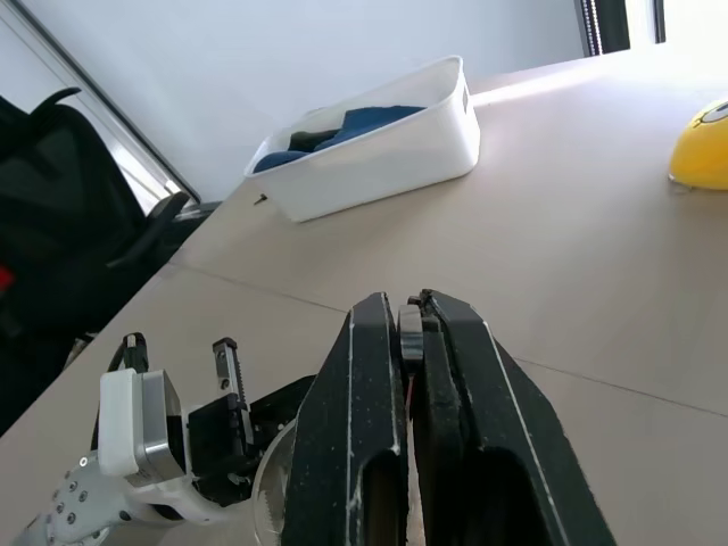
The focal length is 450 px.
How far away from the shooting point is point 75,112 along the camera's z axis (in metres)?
0.932

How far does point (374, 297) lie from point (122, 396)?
0.538ft

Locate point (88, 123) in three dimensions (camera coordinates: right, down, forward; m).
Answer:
(-0.576, -0.316, 0.946)

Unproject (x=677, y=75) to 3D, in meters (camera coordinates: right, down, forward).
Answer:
(0.287, -0.178, 0.403)

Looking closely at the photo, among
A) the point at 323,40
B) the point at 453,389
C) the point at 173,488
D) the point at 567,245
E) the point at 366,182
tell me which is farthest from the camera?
the point at 323,40

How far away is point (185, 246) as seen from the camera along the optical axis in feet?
2.356

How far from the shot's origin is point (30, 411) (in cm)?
58.9

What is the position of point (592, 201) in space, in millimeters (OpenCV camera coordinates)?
(184, -56, 354)

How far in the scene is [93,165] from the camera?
3.235 ft

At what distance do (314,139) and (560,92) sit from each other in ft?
0.902

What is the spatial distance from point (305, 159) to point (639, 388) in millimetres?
355

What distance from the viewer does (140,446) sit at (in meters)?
0.190

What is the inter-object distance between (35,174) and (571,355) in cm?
114.8

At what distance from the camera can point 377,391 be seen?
6.2 centimetres

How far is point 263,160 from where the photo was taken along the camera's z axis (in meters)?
0.511

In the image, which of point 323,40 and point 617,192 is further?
point 323,40

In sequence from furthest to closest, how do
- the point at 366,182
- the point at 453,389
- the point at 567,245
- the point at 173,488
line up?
the point at 366,182
the point at 567,245
the point at 173,488
the point at 453,389

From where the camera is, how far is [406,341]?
2.86 inches

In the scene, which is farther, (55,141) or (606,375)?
(55,141)

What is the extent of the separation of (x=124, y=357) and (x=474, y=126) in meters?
0.383

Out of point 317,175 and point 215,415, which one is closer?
point 215,415

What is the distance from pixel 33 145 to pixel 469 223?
3.292 ft

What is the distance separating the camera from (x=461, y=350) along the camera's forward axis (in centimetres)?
7.0
